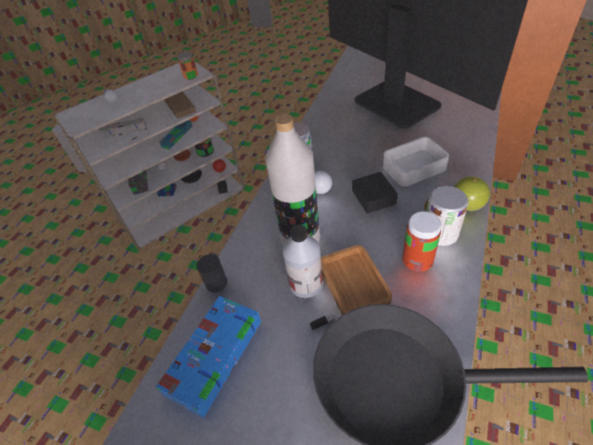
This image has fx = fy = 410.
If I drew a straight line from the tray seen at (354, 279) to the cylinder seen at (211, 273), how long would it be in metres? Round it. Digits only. 0.28
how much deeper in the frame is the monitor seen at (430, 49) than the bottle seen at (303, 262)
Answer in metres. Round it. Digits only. 0.30
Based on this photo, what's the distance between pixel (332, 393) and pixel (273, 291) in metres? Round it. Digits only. 0.23
